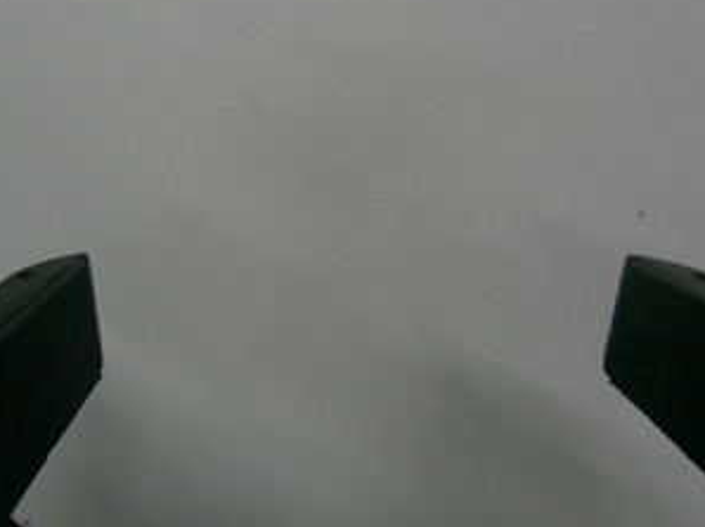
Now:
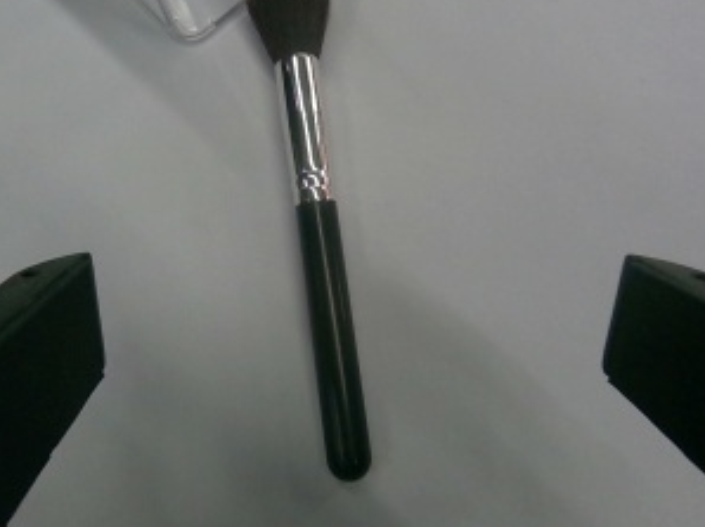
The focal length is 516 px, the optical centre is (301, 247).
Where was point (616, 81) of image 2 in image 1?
out of view
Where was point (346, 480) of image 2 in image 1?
out of view
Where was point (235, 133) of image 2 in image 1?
out of view
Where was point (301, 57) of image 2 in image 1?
out of view
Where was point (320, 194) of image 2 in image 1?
out of view
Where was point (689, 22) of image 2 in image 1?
out of view
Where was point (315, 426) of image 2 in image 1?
out of view
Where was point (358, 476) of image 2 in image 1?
out of view
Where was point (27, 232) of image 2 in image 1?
out of view
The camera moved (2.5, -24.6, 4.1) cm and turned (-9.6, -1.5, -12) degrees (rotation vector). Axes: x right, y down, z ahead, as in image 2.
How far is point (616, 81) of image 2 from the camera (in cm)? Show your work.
Match in image 1: out of view, so can't triangulate
Depth ≈ 16.0 cm
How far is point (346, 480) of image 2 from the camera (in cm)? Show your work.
Match in image 1: out of view, so can't triangulate
Depth ≈ 13.6 cm
